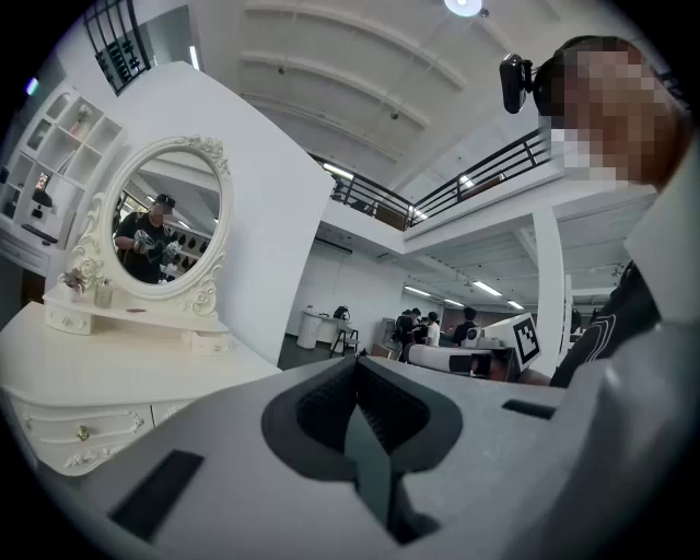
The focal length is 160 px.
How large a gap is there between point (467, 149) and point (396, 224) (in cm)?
308.9

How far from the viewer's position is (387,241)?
3.308 metres

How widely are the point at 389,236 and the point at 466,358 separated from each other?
3389 millimetres

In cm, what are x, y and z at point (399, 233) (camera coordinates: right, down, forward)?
(102.9, -97.7, 345.8)

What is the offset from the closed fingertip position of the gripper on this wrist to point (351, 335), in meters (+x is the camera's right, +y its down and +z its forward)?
(-0.029, 1.224, 3.452)

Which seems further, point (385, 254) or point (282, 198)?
point (385, 254)

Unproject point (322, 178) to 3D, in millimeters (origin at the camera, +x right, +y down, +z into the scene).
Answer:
(-245, -800, 1197)

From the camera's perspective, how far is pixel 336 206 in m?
2.914

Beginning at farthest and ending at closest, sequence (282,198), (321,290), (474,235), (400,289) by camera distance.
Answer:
(400,289) → (321,290) → (474,235) → (282,198)

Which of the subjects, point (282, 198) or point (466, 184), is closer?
point (282, 198)

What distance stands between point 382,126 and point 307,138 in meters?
2.408

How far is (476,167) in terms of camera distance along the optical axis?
2.186 metres

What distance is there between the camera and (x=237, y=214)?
3.051ft

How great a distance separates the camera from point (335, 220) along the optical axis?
2891 millimetres

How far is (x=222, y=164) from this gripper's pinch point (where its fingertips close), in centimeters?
91.9

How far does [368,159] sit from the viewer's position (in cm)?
485.5

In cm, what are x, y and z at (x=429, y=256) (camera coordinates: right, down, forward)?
(184.4, -52.2, 373.9)

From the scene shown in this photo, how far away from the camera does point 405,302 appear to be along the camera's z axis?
496.9 cm

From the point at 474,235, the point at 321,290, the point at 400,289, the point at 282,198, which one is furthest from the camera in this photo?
the point at 400,289

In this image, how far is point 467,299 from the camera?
5184 mm

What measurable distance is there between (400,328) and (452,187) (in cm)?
372.1

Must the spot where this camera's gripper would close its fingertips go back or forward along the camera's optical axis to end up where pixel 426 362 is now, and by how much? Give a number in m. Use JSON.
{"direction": "forward", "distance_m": 0.053}

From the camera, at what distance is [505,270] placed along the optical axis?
3.162 meters

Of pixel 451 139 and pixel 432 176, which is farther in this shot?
pixel 432 176

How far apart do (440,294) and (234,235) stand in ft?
18.306

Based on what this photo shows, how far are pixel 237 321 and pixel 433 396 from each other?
3.723 feet

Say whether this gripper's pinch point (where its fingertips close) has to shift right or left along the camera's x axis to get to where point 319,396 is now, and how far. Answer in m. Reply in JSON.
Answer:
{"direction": "left", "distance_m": 0.023}
